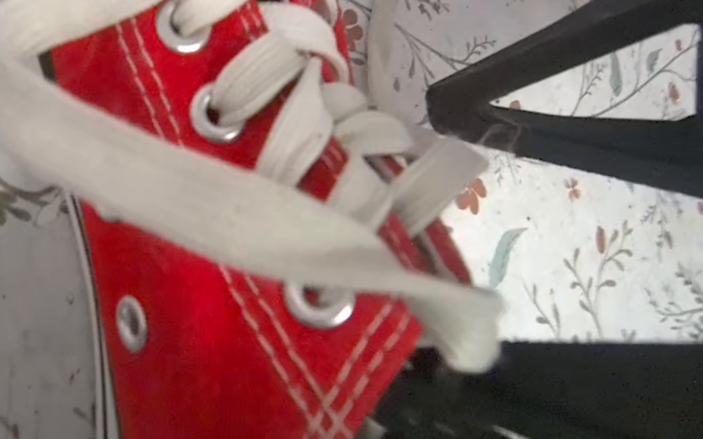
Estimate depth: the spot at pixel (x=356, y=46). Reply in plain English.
In this image, the depth of the spot at pixel (x=356, y=46) is roughly 0.19 meters.
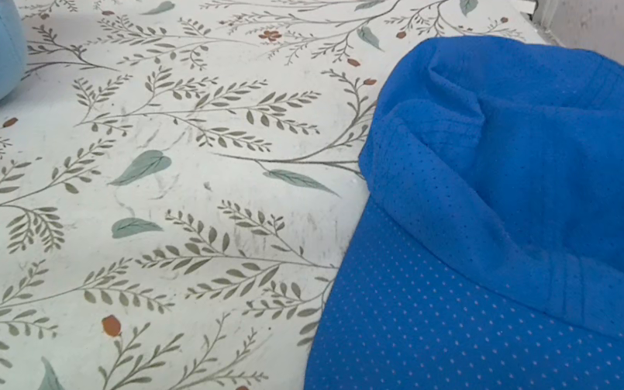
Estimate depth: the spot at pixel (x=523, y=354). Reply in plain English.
In this image, the depth of the spot at pixel (x=523, y=354) is roughly 0.17 meters.
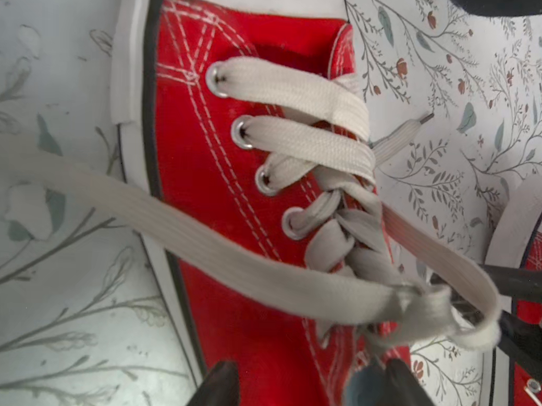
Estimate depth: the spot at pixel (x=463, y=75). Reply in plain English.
In this image, the depth of the spot at pixel (x=463, y=75) is roughly 0.23 meters.
